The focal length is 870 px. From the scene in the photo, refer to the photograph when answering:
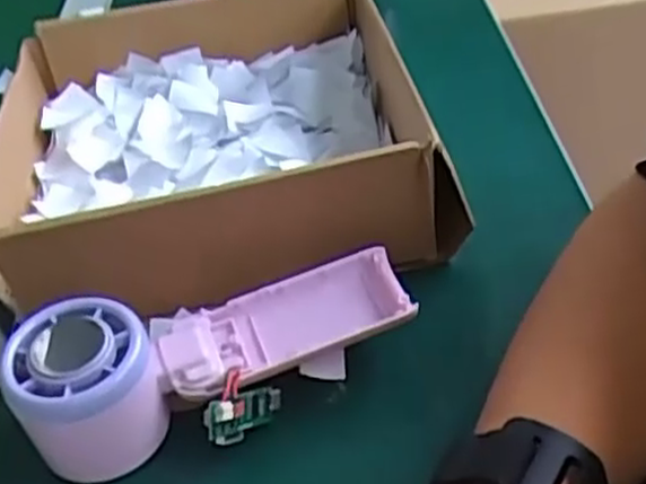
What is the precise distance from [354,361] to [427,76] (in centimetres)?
35.2

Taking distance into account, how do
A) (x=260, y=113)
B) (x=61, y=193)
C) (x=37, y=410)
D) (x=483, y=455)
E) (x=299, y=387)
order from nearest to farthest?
1. (x=483, y=455)
2. (x=37, y=410)
3. (x=299, y=387)
4. (x=61, y=193)
5. (x=260, y=113)

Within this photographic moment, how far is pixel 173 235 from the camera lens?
393mm

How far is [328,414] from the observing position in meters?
0.380

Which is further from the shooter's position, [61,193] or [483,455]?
[61,193]

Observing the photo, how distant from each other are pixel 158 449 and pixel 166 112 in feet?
0.737

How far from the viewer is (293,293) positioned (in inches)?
15.46

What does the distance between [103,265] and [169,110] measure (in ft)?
0.491

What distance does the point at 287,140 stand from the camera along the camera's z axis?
49.2 centimetres

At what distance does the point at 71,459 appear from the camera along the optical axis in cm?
35.1

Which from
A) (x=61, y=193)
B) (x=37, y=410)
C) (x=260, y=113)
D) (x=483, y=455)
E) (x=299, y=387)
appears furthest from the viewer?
(x=260, y=113)

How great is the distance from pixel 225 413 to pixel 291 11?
295 mm

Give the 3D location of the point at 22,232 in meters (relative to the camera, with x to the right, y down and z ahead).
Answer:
(-0.126, -0.004, 0.373)

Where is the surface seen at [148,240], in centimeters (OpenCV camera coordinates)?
(-7.8, -0.1, 39.3)

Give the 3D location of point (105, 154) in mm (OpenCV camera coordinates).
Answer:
(-122, -50, 498)

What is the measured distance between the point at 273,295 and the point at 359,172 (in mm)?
67

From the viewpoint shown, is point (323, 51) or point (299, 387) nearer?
point (299, 387)

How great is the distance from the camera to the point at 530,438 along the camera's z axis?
27.4 cm

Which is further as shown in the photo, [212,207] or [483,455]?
[212,207]

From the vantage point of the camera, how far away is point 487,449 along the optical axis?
0.276 m

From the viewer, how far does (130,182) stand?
476 mm

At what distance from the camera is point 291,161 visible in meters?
0.474
